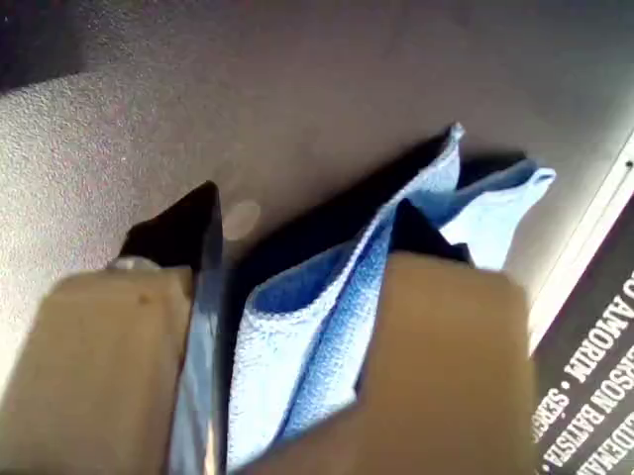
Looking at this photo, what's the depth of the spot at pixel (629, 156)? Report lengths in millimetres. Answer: 450 millimetres
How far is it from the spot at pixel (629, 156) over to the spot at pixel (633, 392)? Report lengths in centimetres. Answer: 34.1 centimetres
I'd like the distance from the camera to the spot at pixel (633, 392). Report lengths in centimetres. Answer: 63.6 centimetres
